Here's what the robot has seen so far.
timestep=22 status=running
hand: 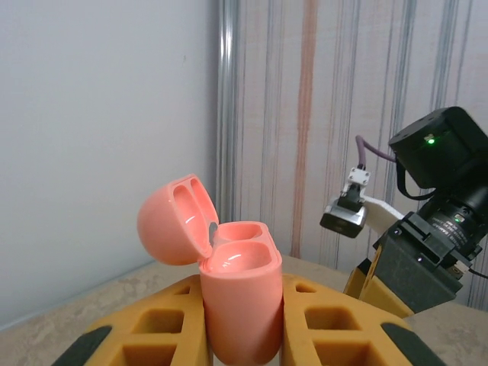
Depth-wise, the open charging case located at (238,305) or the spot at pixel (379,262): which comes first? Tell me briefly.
Looks like the open charging case located at (238,305).
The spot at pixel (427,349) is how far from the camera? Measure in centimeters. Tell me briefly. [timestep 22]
Approximately 5.5 centimetres.
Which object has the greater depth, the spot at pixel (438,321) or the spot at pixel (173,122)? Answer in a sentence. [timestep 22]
The spot at pixel (173,122) is the farther one.
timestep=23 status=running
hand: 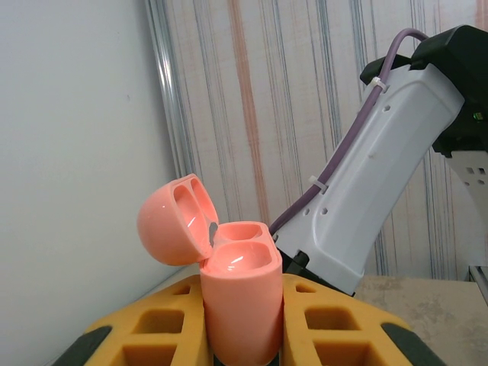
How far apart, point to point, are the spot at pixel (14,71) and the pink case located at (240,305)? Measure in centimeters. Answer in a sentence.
That's roughly 75.5 centimetres.
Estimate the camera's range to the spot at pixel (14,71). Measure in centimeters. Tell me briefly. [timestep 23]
Depth: 60.5 centimetres.
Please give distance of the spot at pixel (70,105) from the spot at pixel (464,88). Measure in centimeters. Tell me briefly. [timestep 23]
About 75.9 centimetres apart.
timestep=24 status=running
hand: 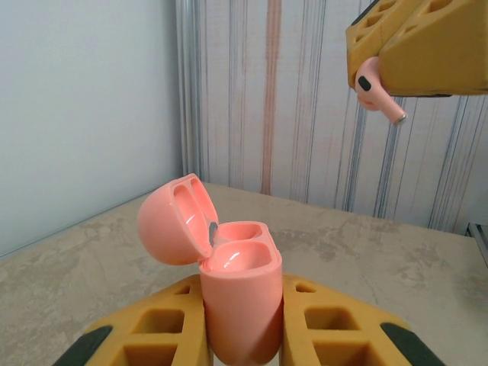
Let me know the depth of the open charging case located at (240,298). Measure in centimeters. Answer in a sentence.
It's about 6.7 centimetres away.
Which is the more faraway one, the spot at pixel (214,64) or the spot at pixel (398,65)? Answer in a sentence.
The more distant is the spot at pixel (214,64).
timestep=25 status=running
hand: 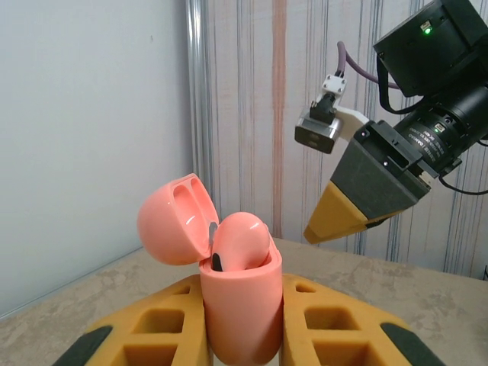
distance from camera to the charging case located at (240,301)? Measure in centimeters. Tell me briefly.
About 6.7 centimetres.
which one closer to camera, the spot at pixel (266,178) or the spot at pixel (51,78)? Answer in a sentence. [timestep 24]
I'd say the spot at pixel (51,78).
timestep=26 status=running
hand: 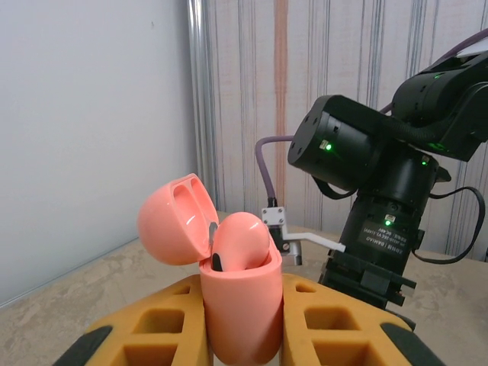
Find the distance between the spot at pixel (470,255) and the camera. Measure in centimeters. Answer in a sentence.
The depth is 63.9 centimetres.
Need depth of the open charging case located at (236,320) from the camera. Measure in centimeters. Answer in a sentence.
I'd say 7.0 centimetres.
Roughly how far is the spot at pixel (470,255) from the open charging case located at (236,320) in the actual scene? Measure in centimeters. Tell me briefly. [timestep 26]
76.8 centimetres or so.
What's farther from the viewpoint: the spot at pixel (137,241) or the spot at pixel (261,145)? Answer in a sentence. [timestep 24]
The spot at pixel (261,145), it's more distant.
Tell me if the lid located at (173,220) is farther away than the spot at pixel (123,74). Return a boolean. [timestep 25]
false
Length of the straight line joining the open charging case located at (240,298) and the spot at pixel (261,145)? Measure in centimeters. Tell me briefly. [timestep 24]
approx 75.6 centimetres
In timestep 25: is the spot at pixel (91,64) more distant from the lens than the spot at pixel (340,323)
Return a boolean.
true
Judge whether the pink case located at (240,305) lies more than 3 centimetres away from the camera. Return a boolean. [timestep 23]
true
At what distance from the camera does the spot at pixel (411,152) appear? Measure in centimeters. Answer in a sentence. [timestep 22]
The spot at pixel (411,152) sits about 28.9 centimetres away.
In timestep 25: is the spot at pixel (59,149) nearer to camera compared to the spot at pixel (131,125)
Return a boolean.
true
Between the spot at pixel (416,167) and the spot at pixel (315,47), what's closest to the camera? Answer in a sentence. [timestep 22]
That would be the spot at pixel (416,167).
